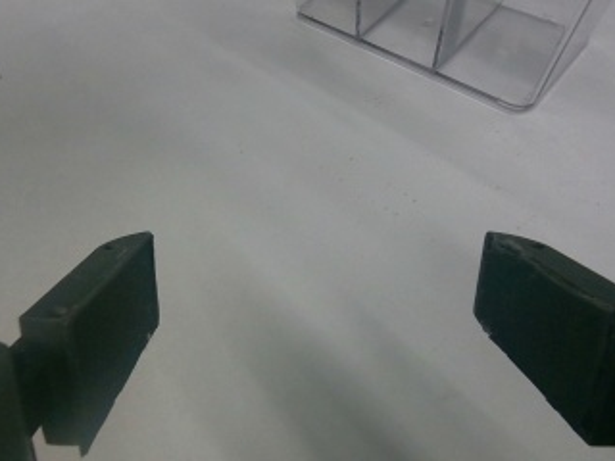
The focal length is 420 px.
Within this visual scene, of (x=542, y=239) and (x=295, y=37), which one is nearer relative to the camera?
(x=542, y=239)

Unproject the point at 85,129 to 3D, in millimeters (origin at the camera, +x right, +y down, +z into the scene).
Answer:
(-107, -49, 193)

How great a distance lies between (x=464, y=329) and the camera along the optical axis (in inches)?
5.30

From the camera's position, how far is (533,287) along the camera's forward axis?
79 millimetres

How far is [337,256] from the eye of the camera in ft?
0.493

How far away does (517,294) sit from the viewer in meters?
0.083

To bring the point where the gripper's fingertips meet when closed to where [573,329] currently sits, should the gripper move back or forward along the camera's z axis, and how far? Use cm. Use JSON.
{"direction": "back", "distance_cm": 4.2}

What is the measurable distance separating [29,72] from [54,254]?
0.125m

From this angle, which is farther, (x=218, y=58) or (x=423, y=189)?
(x=218, y=58)

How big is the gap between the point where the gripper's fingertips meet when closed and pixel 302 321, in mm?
37

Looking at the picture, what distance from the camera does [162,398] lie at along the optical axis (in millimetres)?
131

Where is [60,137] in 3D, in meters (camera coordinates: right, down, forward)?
(-0.119, -0.045, 0.193)

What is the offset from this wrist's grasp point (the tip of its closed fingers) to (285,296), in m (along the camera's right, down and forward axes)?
(-0.009, 0.017, 0.032)

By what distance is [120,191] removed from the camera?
0.174 metres

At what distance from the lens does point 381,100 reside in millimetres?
185

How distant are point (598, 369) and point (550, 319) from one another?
1.1 cm

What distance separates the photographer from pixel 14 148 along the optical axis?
0.629 feet

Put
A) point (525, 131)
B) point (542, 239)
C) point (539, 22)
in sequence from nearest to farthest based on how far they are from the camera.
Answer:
point (542, 239), point (525, 131), point (539, 22)

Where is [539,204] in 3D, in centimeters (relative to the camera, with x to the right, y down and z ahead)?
(8.2, -0.9, 15.4)

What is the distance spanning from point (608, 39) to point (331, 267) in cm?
16.1

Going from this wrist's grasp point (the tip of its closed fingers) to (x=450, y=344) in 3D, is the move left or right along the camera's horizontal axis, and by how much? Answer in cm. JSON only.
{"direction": "right", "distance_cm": 4.3}

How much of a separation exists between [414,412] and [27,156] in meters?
0.197

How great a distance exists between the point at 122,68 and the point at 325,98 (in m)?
0.112

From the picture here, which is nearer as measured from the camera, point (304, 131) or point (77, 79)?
point (304, 131)

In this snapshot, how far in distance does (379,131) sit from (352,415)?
111mm

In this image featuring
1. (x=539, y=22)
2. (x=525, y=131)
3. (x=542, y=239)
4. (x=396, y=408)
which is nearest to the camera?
(x=396, y=408)

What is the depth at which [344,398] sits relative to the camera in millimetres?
127
